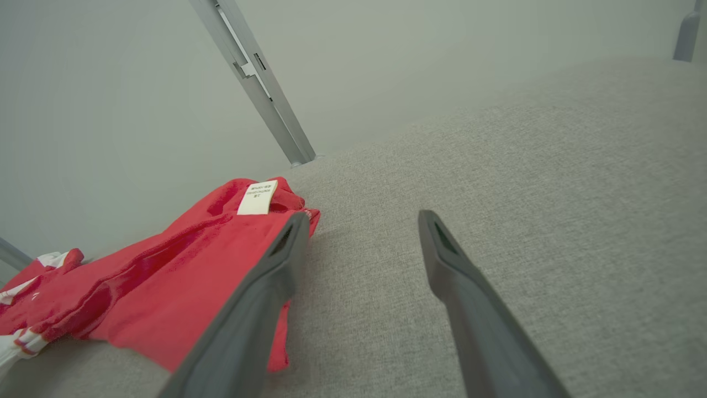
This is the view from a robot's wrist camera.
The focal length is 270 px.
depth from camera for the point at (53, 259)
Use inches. 16.0 in
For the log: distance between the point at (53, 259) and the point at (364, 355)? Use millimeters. 546 mm
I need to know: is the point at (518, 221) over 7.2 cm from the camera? Yes
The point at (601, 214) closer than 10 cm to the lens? No
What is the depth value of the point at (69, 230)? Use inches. 32.2 in
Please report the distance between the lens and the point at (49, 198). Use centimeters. 74.6 cm
